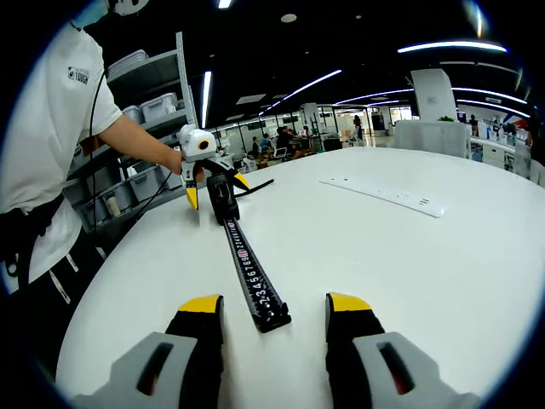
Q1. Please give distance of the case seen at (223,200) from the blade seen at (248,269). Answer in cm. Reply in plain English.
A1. The case seen at (223,200) and the blade seen at (248,269) sit about 16 centimeters from each other.

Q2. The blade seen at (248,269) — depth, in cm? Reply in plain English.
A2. The distance between the lens and the blade seen at (248,269) is 17 centimeters.

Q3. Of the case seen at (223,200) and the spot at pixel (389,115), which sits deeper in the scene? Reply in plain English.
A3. Depth comparison of the case seen at (223,200) and the spot at pixel (389,115): the farther is the spot at pixel (389,115).

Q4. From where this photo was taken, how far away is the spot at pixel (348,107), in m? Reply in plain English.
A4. The z-distance from the camera to the spot at pixel (348,107) is 5.11 meters.

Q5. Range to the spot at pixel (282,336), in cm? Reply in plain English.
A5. The estimated depth of the spot at pixel (282,336) from the camera is 11 centimeters.

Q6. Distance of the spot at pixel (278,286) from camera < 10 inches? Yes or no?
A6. yes

